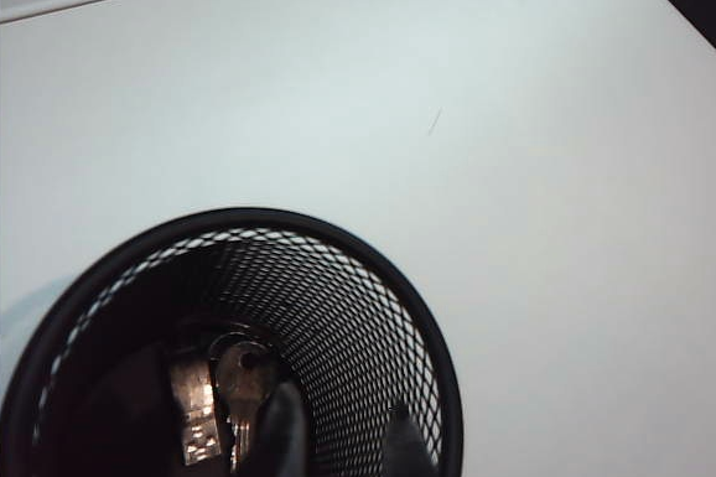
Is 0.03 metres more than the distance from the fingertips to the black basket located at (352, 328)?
no
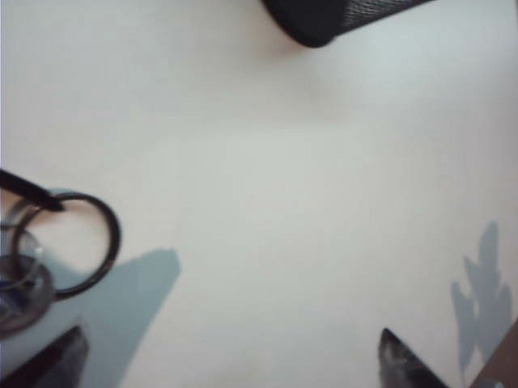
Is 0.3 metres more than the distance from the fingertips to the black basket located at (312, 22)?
yes
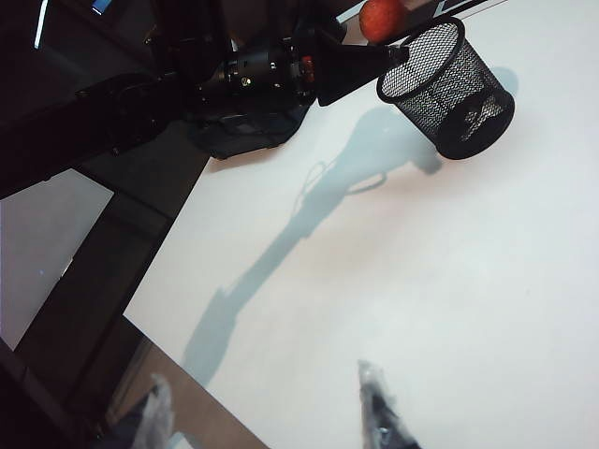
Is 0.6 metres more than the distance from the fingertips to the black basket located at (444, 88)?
yes
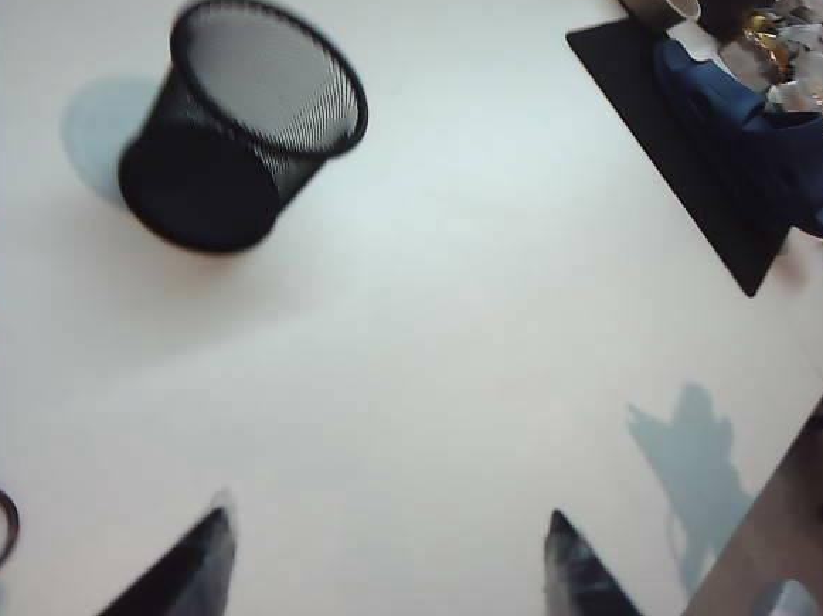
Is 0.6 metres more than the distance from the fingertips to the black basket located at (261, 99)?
yes
